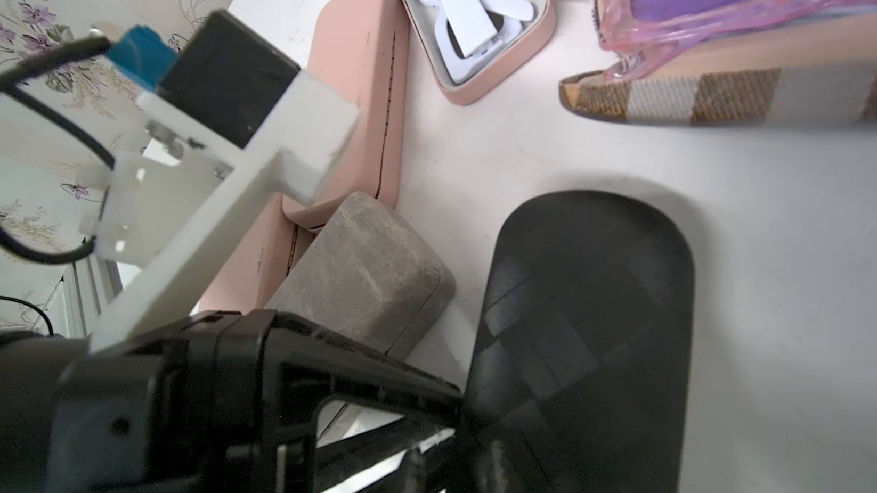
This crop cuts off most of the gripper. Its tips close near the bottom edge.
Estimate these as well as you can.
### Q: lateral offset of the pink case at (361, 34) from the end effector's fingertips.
left 5.0 cm

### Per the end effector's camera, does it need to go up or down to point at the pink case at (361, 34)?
up

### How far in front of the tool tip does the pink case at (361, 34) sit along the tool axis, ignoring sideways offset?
around 17.9 cm

